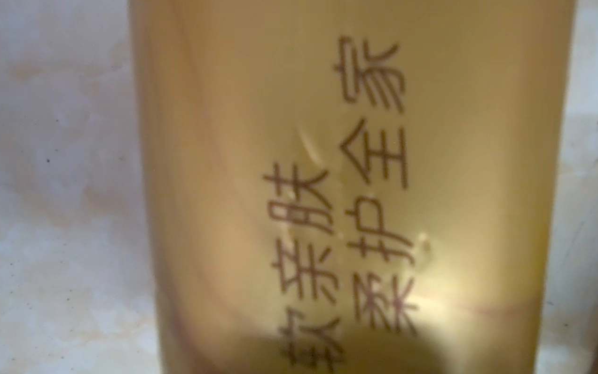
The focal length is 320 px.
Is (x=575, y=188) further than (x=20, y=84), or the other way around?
(x=20, y=84)

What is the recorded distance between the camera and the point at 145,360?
0.153 m

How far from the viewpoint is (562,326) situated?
0.358 ft

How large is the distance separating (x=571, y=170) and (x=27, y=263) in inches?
9.11

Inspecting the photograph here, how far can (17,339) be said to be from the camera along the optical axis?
0.165 metres

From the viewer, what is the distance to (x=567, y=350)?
110 mm

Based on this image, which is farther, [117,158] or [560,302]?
[117,158]

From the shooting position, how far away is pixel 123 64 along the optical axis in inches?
5.58

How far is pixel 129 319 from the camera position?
6.00 inches

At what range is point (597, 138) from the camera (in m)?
0.102

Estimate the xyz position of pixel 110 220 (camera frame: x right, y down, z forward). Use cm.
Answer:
(-8.0, 1.4, 15.0)

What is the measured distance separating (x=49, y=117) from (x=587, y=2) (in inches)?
8.39

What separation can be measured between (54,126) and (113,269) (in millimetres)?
62

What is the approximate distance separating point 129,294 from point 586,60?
0.666 feet

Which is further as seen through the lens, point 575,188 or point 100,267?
point 100,267

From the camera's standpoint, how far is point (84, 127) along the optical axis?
14.8 centimetres

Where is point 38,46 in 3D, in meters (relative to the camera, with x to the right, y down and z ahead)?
(-0.105, -0.053, 0.149)

